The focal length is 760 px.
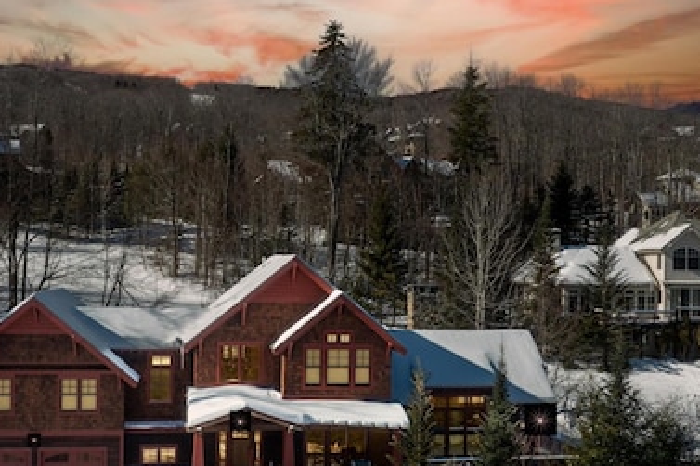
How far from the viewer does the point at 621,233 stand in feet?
229

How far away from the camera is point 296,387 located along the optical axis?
26715 mm

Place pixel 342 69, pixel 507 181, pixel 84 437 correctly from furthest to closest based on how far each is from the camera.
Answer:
pixel 507 181 → pixel 342 69 → pixel 84 437

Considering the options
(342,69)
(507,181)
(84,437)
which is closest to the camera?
(84,437)

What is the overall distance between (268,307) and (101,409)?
689cm

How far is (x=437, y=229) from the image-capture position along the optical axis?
190 feet

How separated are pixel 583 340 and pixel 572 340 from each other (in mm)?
1061

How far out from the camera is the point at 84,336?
2553 centimetres

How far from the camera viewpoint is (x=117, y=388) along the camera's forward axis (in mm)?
25931

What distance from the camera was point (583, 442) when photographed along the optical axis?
74.9 feet

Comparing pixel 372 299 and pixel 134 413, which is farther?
pixel 372 299

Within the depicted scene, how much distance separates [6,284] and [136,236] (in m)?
15.7

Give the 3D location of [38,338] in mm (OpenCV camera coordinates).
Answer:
(-10899, 3699, 25686)

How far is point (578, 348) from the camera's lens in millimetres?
43218

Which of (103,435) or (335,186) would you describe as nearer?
(103,435)

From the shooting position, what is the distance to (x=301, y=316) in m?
27.7

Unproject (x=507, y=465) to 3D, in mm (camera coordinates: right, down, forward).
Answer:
(4601, 6812, 22368)

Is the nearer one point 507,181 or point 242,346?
point 242,346

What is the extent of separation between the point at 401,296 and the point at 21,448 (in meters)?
28.3

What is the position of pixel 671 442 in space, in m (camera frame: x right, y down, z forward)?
(9.42, 6.20, 22.84)

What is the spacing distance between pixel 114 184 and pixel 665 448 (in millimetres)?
53547

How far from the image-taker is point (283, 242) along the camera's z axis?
5134cm

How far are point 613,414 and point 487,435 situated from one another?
3.64 m
